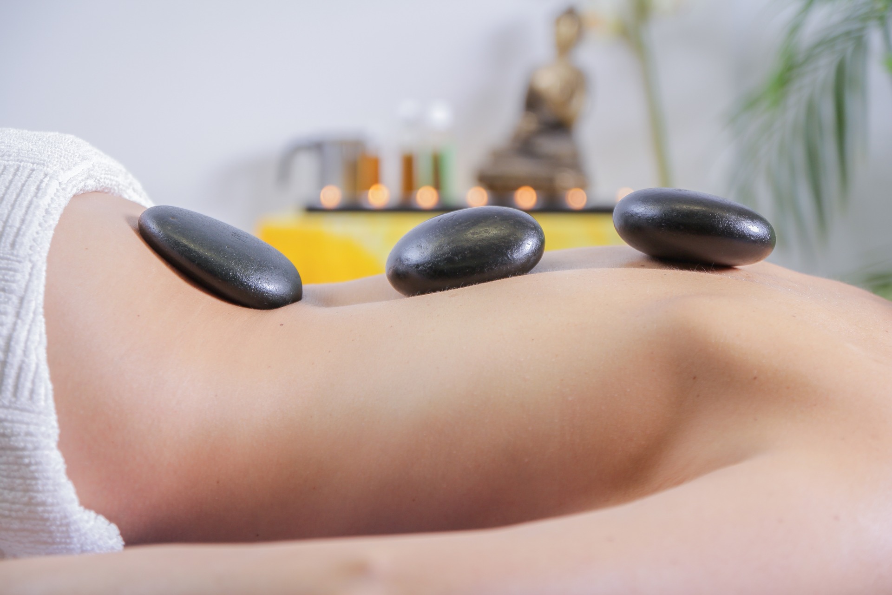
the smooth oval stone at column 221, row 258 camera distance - 42.4 centimeters
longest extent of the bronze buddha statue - 24.8 centimeters
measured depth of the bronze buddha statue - 110.6 centimeters
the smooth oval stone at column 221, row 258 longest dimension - 8.7 centimeters
